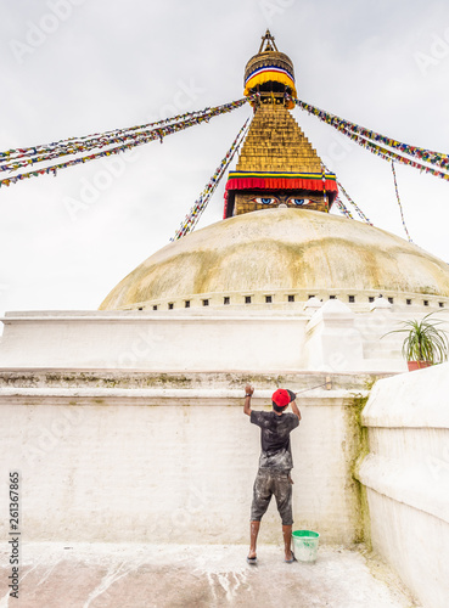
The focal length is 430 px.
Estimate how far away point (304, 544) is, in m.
3.031
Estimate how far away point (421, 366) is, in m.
4.391
